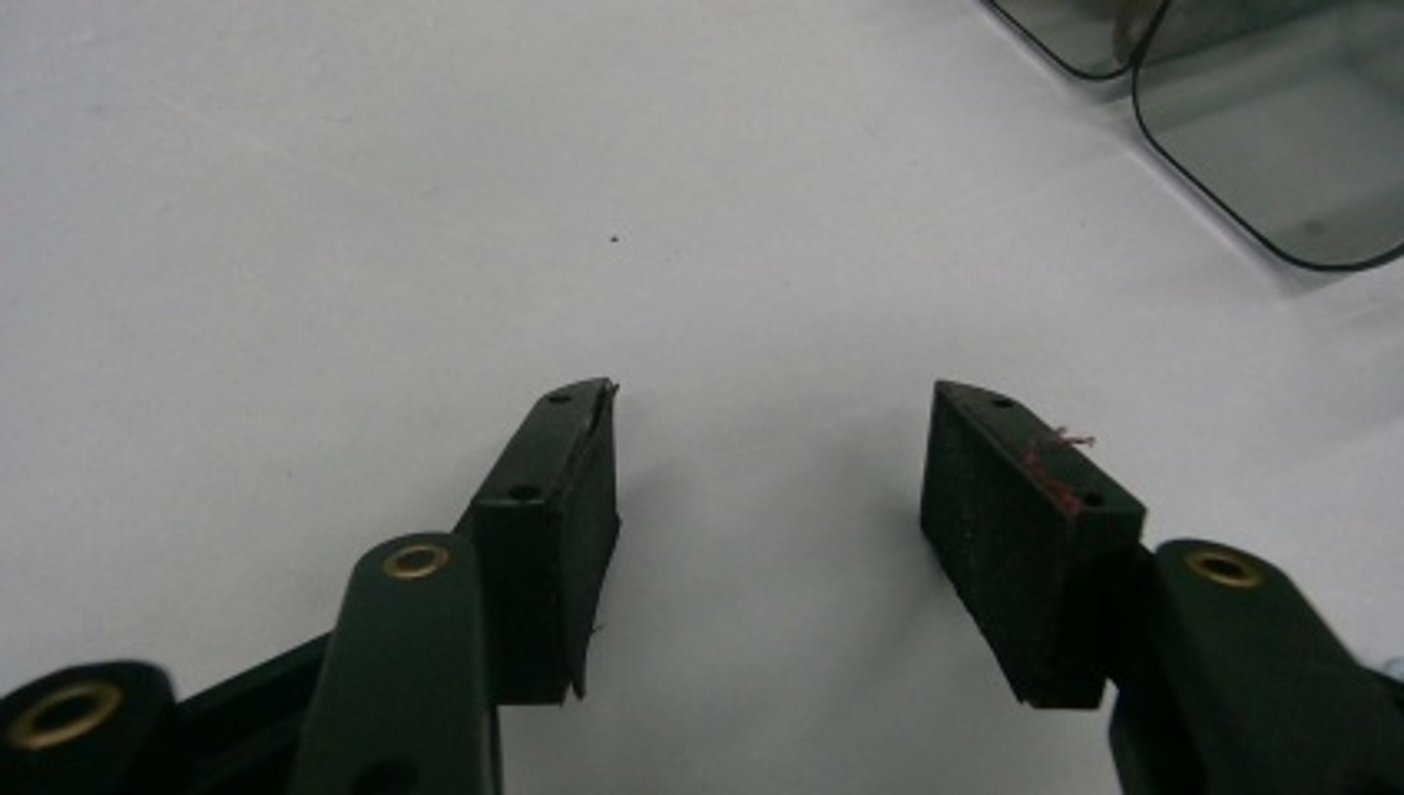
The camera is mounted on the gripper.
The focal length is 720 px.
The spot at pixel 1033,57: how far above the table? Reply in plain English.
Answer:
The spot at pixel 1033,57 is 0.0 centimetres above the table.
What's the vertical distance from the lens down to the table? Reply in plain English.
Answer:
The camera is 10.4 centimetres above the table.
